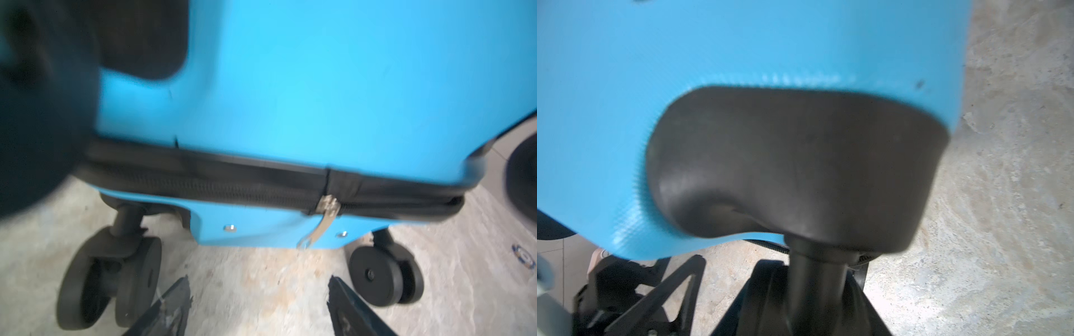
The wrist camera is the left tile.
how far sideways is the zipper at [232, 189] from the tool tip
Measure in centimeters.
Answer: left 1.4 centimetres
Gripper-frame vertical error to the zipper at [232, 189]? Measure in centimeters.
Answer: up 3.5 centimetres
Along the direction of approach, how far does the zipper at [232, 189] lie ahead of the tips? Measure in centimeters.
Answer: about 2.8 centimetres
